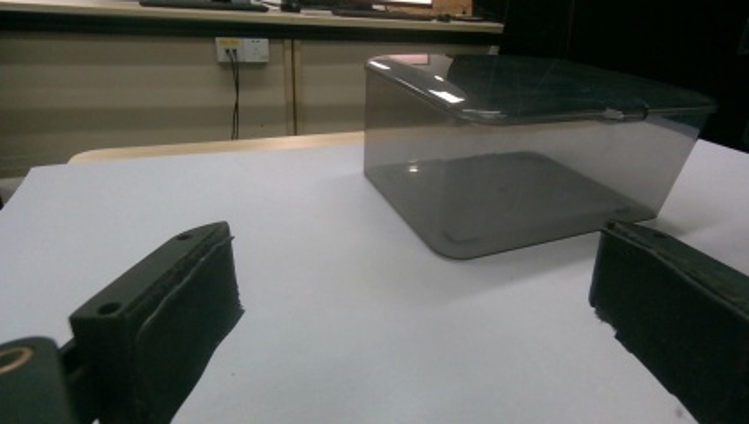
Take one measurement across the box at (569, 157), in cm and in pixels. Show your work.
True size: about 25.4 cm
Edges: (364, 157), (688, 157)
Apparent size = 688 - 364 = 324 px
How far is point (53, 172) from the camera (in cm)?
31.9
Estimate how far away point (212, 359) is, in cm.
17.2
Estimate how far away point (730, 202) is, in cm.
36.6
